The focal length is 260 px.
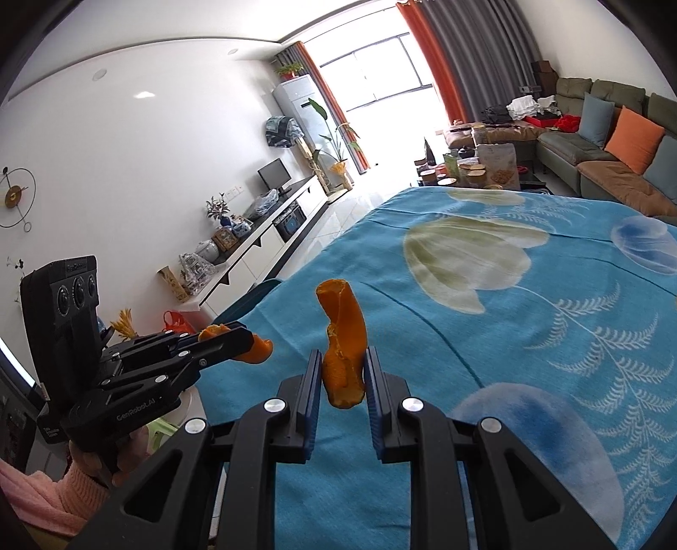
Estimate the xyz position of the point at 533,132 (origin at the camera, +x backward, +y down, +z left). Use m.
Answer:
(-1.450, -1.210, -1.574)

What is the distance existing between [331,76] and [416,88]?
1389mm

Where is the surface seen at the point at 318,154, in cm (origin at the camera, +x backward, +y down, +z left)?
(-301.3, -151.3, 24.4)

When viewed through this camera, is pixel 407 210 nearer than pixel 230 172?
Yes

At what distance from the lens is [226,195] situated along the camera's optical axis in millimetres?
2165

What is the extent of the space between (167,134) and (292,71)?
1953mm

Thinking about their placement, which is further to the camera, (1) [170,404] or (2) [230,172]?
(2) [230,172]

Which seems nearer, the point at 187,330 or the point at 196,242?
the point at 187,330

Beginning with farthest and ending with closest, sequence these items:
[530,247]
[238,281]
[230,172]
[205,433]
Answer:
[230,172], [238,281], [530,247], [205,433]

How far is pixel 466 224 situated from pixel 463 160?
97.8 centimetres

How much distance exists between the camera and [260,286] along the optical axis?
503 millimetres

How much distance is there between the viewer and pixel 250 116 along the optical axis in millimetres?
2505

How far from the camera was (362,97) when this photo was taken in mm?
3599

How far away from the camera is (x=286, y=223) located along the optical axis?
7.480ft

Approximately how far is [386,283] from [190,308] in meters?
1.637

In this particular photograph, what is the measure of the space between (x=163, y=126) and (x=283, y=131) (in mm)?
1475

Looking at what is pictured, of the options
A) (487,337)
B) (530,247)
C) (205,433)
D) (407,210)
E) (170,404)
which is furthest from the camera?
(407,210)

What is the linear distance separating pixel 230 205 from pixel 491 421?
2471 mm

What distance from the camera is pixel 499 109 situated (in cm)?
191.2

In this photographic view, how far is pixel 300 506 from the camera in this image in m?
0.111

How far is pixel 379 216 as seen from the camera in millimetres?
384

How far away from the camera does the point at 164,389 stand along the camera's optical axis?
0.349 ft

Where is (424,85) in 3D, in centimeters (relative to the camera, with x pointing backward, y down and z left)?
(-332.5, -317.7, -140.7)
